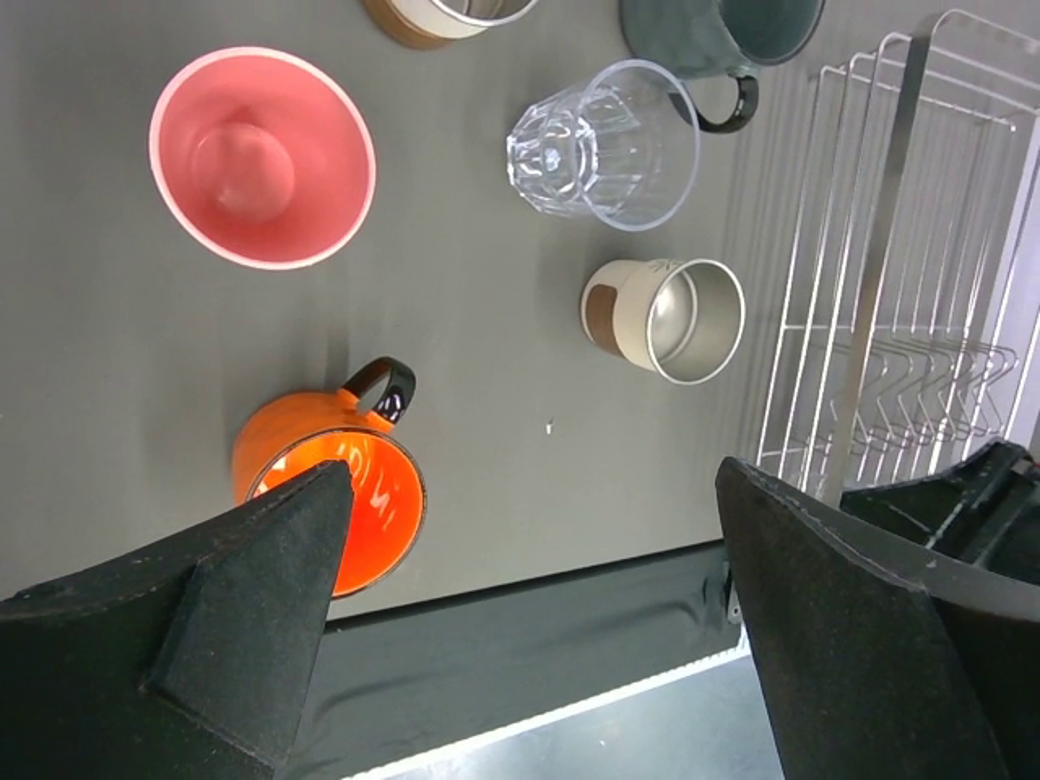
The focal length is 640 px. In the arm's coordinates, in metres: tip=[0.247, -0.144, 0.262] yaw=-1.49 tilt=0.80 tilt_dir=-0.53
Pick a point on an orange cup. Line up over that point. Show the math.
Orange cup: at (304, 429)
Going straight down, the gripper lands at: (317, 336)
Gap right in the picture ≈ -0.023 m
Gap up in the picture ≈ -0.033 m
Picture right, in the arm's axes = (cos(yaw), sin(yaw)) = (cos(-1.49), sin(-1.49)) = (0.081, -0.997)
Picture up, in the arm's axes = (-sin(yaw), cos(yaw)) = (0.997, 0.081)
Move = gap right × picture right + gap up × picture up = -0.023 × (0.081, -0.997) + (-0.033) × (0.997, 0.081) = (-0.035, 0.020) m
Goal = tip + move = (0.247, -0.144) + (-0.035, 0.020) = (0.212, -0.124) m
Length of the move = √((-0.035)² + 0.020²) = 0.040 m
Lined up before moving (within 0.02 m)? 0.040 ≥ 0.02, so no
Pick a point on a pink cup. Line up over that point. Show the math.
Pink cup: at (262, 153)
Going straight down, the gripper lands at: (317, 336)
Gap right in the picture ≈ -0.020 m
Gap up in the picture ≈ 0.097 m
Picture right, in the arm's axes = (cos(yaw), sin(yaw)) = (cos(-1.49), sin(-1.49)) = (0.081, -0.997)
Picture up, in the arm's axes = (-sin(yaw), cos(yaw)) = (0.997, 0.081)
Move = gap right × picture right + gap up × picture up = -0.020 × (0.081, -0.997) + 0.097 × (0.997, 0.081) = (0.095, 0.028) m
Goal = tip + move = (0.247, -0.144) + (0.095, 0.028) = (0.342, -0.116) m
Length of the move = √(0.095² + 0.028²) = 0.099 m
Lined up before moving (within 0.02 m)? 0.099 ≥ 0.02, so no
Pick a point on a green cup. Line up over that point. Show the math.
Green cup: at (702, 39)
Going straight down, the gripper lands at: (317, 336)
Gap right in the picture ≈ 0.210 m
Gap up in the picture ≈ 0.161 m
Picture right, in the arm's axes = (cos(yaw), sin(yaw)) = (cos(-1.49), sin(-1.49)) = (0.081, -0.997)
Picture up, in the arm's axes = (-sin(yaw), cos(yaw)) = (0.997, 0.081)
Move = gap right × picture right + gap up × picture up = 0.210 × (0.081, -0.997) + 0.161 × (0.997, 0.081) = (0.178, -0.196) m
Goal = tip + move = (0.247, -0.144) + (0.178, -0.196) = (0.425, -0.340) m
Length of the move = √(0.178² + (-0.196)²) = 0.265 m
Lined up before moving (within 0.02 m)? 0.265 ≥ 0.02, so no
